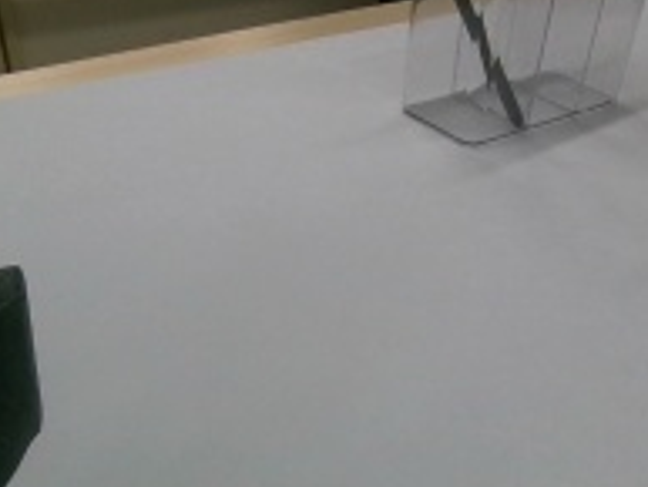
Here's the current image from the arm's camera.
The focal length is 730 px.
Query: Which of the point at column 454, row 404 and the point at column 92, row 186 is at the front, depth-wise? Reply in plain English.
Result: The point at column 454, row 404.
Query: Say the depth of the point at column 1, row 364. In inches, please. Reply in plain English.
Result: The depth is 3.0 in.
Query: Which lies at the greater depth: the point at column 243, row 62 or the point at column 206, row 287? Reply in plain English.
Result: Farther: the point at column 243, row 62
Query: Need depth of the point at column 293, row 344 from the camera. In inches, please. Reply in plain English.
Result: The camera is 9.9 in from the point at column 293, row 344.
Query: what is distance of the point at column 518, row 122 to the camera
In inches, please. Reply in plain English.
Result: That's 15.5 in.
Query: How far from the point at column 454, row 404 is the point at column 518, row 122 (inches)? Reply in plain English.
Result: Just about 8.2 in.
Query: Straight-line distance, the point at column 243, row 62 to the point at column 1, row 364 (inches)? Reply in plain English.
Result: Just about 16.7 in.
